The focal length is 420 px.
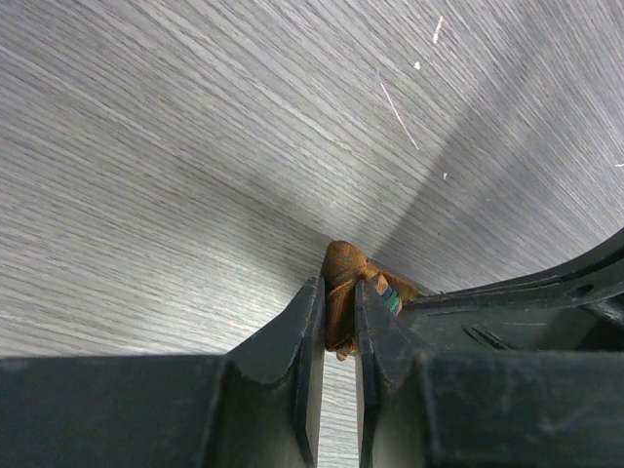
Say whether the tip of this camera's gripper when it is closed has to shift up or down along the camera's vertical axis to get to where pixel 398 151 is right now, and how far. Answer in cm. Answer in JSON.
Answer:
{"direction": "up", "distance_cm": 5.7}

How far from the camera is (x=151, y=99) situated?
0.477ft

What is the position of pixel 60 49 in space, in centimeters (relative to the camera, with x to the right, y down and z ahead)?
(-7.5, -5.5, 13.2)

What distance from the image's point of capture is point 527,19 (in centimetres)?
19.6

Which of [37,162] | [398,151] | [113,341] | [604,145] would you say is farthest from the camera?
[604,145]

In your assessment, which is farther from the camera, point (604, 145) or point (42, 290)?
point (604, 145)

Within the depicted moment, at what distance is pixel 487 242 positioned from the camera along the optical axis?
0.774ft

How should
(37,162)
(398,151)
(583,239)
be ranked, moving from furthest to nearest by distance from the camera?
(583,239), (398,151), (37,162)

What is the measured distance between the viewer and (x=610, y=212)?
0.278 metres

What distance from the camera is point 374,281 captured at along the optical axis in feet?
0.486

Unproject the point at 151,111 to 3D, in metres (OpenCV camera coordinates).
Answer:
(-0.054, -0.041, 0.147)

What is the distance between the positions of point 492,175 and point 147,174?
17.0 cm

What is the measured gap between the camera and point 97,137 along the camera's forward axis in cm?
14.3

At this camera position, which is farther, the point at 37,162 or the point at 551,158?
the point at 551,158

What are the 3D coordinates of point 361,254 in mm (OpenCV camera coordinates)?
(17, 7, 146)

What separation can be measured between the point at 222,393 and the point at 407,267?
0.187m

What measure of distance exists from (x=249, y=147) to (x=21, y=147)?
0.234ft

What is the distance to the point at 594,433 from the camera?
0.093 feet

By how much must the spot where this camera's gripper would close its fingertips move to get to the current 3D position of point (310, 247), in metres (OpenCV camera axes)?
(-0.009, -0.013, 0.040)

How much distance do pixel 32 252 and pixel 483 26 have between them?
0.204 metres

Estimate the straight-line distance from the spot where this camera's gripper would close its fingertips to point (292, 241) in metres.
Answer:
0.043

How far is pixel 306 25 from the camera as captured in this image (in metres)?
0.157

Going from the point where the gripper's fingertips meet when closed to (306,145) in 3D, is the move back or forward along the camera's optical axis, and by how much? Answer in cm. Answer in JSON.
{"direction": "forward", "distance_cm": 2.4}

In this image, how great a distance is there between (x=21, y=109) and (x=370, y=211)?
13.3 cm

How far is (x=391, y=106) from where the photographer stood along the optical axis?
7.19 inches
